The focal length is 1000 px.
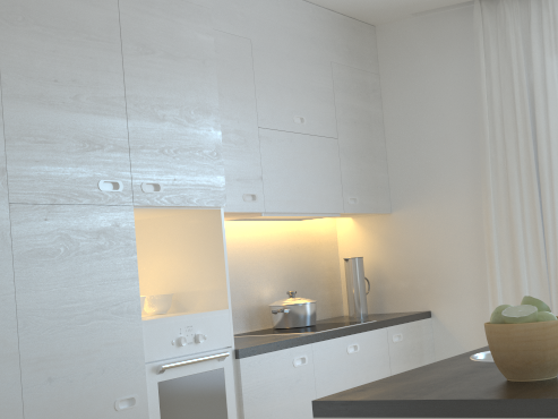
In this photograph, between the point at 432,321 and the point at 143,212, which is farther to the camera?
the point at 432,321

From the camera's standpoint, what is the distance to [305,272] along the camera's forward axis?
5.88 m

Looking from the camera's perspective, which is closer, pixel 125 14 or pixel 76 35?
pixel 76 35

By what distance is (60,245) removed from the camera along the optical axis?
341cm

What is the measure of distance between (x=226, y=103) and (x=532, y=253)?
198 cm

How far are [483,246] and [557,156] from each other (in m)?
0.68

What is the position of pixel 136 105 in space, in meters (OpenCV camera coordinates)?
(-0.54, -0.39, 3.82)

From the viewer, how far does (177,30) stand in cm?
408

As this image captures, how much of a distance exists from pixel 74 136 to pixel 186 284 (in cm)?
105

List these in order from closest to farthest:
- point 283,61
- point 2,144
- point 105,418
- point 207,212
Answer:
point 2,144, point 105,418, point 207,212, point 283,61

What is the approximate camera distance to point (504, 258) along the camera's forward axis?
220 inches

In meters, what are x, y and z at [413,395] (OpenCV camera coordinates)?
(0.31, 0.43, 2.30)

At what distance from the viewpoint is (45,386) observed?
3287 millimetres

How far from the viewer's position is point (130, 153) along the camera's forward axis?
12.3 feet

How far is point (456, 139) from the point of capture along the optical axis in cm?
583

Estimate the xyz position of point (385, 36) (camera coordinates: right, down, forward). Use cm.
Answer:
(65, -105, 608)

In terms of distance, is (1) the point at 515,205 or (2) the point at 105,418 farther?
(1) the point at 515,205

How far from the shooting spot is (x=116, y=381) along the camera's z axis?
140 inches

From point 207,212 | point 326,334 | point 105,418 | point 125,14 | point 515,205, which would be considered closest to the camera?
point 105,418

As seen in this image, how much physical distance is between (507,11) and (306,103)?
4.27 ft

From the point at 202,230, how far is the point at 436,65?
7.37 ft

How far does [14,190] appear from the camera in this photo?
3.26 m

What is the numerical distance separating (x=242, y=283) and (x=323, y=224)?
0.96m
